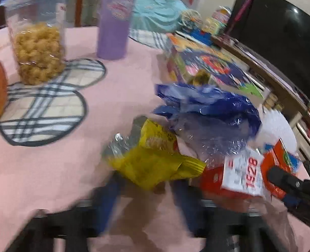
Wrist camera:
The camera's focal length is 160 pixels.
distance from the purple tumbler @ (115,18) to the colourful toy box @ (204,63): 17.0 centimeters.
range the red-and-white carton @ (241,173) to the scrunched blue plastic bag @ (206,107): 7.8 centimeters.
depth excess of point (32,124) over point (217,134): 4.1 centimeters.
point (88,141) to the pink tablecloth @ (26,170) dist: 6.9 centimeters.
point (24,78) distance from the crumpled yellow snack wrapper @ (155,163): 23.2 centimeters.
